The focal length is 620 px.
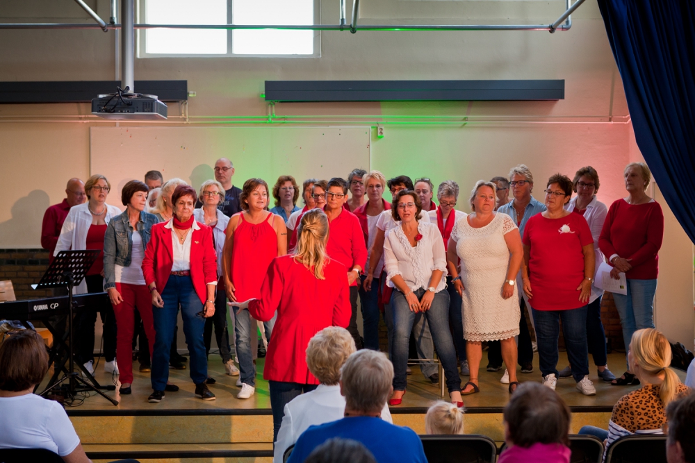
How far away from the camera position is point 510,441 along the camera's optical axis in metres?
1.74

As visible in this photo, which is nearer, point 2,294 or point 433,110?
point 2,294

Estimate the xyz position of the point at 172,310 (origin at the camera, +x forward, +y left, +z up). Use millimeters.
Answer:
(4375, 1231, -558)

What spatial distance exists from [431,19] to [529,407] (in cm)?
574

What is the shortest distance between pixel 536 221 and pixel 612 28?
1.64 meters

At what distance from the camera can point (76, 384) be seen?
14.5 ft

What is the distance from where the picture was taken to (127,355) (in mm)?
4547

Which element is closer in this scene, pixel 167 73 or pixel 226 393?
pixel 226 393

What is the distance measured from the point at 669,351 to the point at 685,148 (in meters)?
1.08

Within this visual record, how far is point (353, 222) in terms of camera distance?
181 inches

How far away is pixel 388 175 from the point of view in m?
6.76

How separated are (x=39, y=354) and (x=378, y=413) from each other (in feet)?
4.40

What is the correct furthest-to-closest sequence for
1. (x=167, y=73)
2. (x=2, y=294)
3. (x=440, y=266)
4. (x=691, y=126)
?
(x=167, y=73), (x=2, y=294), (x=440, y=266), (x=691, y=126)

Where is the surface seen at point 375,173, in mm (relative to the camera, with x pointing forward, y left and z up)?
(5008, -227, 471)

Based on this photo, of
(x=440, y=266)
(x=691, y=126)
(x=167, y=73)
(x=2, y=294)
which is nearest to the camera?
(x=691, y=126)

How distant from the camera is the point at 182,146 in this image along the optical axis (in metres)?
6.69

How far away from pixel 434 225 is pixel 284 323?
1578mm

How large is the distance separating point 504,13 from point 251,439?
5.10 m

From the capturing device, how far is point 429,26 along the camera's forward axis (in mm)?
5934

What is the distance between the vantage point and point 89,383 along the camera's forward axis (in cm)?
487

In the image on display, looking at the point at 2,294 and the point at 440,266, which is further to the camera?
the point at 2,294

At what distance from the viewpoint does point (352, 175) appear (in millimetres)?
5332

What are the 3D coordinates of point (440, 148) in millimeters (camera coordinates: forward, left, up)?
(6738, -1007, 897)
